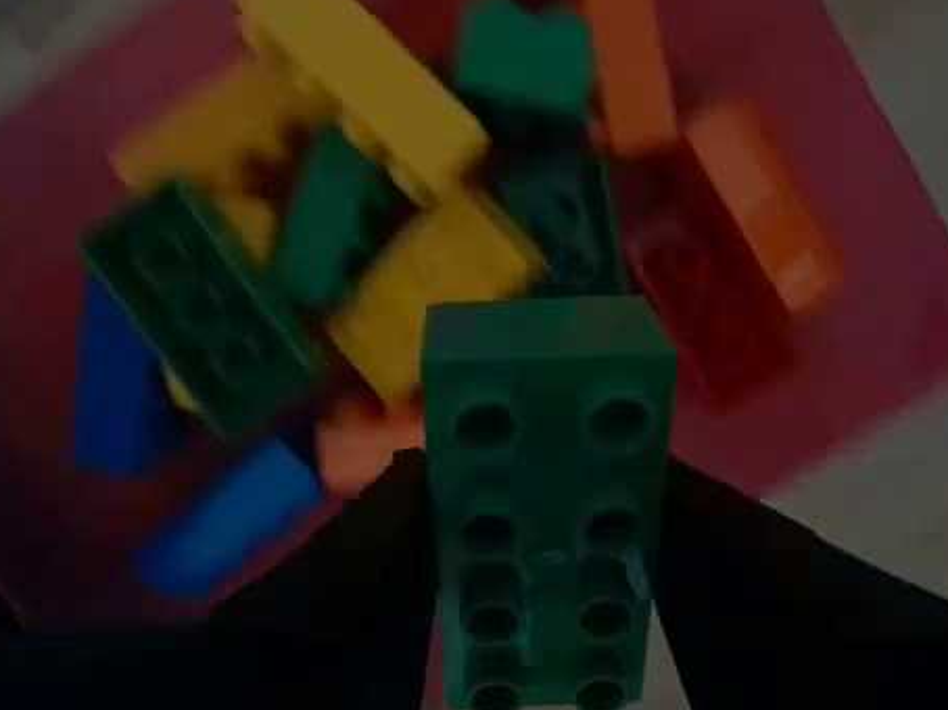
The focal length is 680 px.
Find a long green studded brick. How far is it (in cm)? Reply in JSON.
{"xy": [548, 370], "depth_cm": 7.9}
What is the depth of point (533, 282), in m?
0.20
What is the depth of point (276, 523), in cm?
21.4
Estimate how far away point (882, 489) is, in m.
0.26
